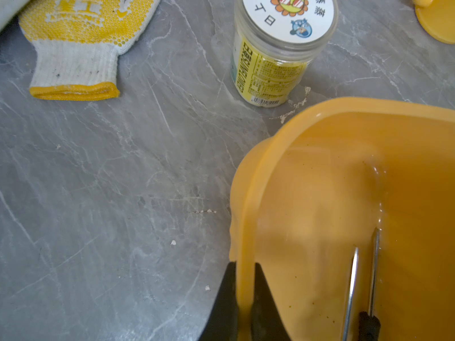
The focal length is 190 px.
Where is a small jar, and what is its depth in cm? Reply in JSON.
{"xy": [283, 30], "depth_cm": 13.8}
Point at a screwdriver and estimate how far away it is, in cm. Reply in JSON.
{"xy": [368, 322], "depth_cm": 16.9}
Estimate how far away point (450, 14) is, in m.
0.26
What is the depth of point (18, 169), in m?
0.17
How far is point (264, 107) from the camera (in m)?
0.21
